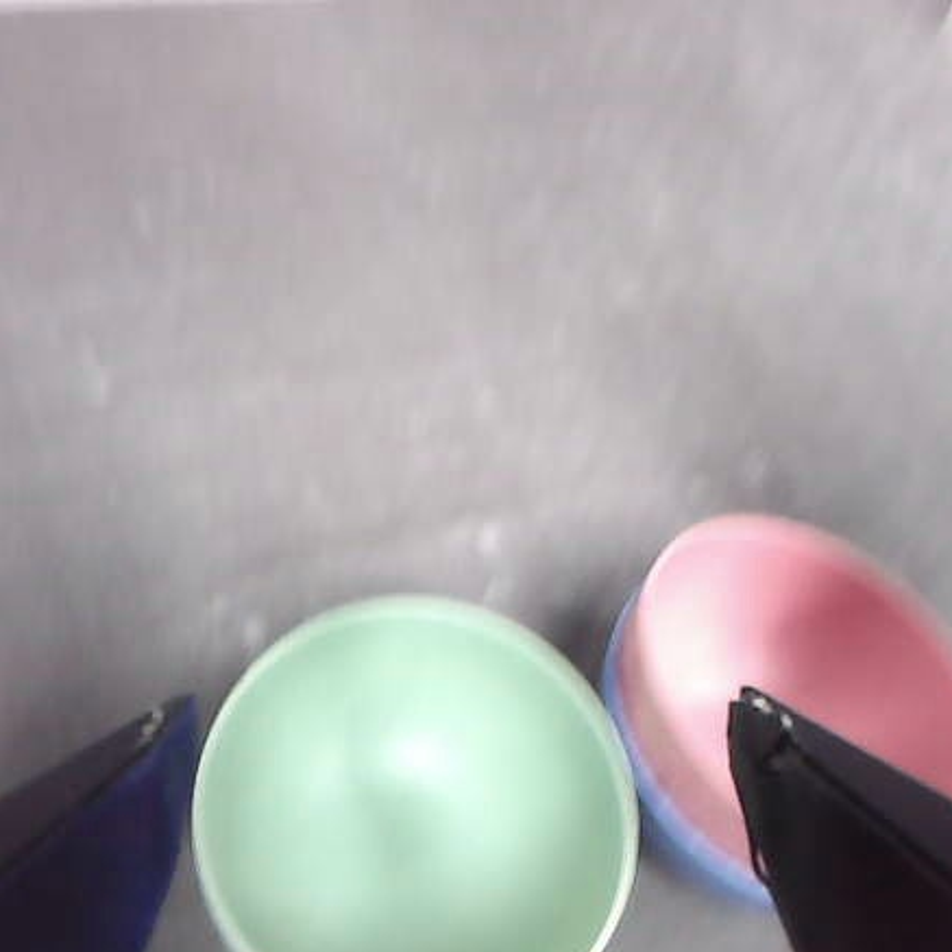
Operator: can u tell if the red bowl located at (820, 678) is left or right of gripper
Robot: right
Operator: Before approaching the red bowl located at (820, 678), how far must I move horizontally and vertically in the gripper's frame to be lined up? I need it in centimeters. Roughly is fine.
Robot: right 15, down 14
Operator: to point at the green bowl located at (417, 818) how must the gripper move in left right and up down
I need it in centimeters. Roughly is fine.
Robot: left 2, down 18
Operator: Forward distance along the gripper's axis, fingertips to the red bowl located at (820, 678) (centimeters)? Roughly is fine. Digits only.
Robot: 26
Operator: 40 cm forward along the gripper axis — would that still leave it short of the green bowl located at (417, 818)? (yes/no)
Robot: No.
